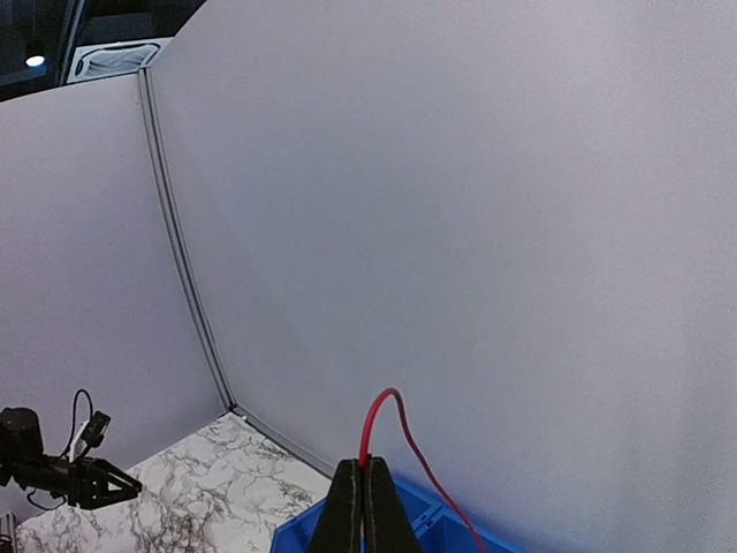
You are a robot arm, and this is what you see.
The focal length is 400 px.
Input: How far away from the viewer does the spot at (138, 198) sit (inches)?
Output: 34.3
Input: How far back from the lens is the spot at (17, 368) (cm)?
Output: 66.5
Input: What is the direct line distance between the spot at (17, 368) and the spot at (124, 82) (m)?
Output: 0.737
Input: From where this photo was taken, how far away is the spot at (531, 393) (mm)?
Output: 388
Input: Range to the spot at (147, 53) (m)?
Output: 3.107
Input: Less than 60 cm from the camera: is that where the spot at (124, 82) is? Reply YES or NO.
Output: NO.
